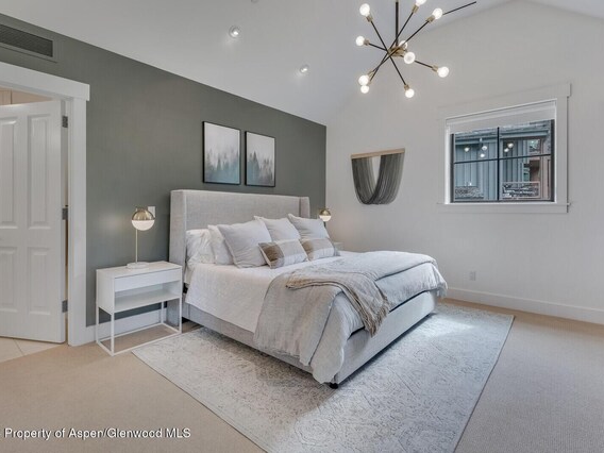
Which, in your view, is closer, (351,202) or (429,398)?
(429,398)

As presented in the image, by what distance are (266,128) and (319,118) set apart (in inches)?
48.2

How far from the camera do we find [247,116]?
4.47 metres

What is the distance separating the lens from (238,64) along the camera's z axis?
390cm

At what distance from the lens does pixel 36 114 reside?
9.81 feet

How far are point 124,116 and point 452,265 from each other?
14.2 feet

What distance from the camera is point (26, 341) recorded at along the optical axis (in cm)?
302

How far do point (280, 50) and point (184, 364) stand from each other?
11.9 ft

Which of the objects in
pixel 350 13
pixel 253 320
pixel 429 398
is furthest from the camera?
pixel 350 13

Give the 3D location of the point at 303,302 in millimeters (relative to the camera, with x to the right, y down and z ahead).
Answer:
(11, 529, 2295)

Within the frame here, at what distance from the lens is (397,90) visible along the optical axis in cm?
489

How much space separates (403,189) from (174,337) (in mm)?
3616

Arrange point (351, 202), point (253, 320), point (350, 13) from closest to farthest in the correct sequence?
point (253, 320) → point (350, 13) → point (351, 202)

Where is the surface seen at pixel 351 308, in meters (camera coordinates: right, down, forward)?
(0.34, 0.57, 2.26)

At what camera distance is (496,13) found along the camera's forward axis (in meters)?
4.09

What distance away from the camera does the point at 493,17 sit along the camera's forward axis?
410 centimetres

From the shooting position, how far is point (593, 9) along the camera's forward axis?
10.7 feet

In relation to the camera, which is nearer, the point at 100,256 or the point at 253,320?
the point at 253,320

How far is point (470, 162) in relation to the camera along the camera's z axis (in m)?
4.50

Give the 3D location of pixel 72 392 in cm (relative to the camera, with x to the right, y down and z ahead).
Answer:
(-153, 111, 221)

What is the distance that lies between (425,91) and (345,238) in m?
2.53

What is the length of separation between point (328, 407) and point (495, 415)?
39.8 inches

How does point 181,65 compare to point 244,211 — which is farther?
point 244,211
